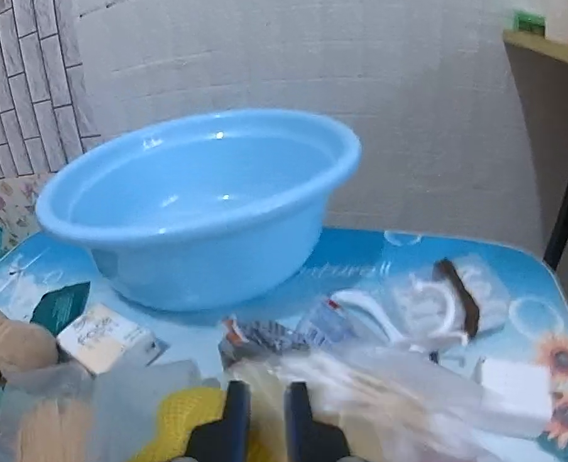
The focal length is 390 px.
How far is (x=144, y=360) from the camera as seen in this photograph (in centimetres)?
22.7

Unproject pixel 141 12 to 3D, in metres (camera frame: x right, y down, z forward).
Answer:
(-0.288, -0.476, 0.684)

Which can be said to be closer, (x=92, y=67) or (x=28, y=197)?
(x=92, y=67)

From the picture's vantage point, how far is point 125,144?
1.215ft

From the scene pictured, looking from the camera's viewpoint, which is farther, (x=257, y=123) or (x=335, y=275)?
(x=257, y=123)

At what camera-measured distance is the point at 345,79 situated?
0.711 meters

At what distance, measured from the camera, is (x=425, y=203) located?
815 mm

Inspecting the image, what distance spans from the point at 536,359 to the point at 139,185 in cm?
38.5

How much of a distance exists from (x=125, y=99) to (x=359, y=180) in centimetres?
55.8

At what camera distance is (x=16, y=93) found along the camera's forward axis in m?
0.818

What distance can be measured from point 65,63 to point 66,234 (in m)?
0.808

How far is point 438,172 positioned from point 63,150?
92.2cm

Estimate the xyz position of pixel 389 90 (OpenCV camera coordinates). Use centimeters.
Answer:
(20.5, -28.0, 70.4)

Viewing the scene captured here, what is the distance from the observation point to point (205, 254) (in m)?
0.221

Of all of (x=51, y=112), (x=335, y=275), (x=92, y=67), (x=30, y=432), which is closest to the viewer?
(x=30, y=432)

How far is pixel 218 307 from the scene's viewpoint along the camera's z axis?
27.4 centimetres

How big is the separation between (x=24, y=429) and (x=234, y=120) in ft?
1.114

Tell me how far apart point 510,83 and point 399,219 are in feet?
1.309

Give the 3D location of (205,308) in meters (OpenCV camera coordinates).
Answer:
(-0.055, 0.054, 0.261)

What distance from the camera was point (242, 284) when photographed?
0.254m

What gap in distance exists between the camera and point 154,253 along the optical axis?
21.1cm

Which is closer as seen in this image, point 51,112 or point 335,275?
point 335,275

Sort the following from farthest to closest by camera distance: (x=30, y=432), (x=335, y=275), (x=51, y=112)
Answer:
(x=51, y=112) → (x=335, y=275) → (x=30, y=432)
